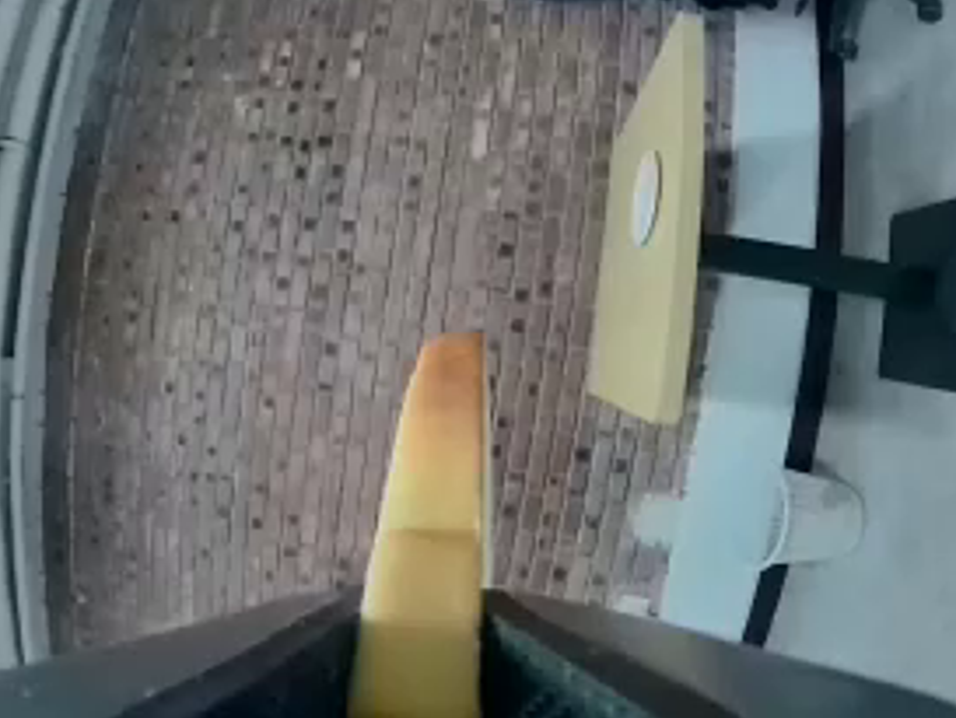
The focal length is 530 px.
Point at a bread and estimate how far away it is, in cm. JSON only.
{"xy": [425, 555], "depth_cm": 10.5}
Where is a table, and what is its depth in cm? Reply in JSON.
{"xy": [653, 309], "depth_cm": 80.2}
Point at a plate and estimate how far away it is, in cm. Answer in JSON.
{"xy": [646, 197], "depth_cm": 86.4}
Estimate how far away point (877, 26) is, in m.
1.113
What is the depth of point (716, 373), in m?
1.443
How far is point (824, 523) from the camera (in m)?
1.104
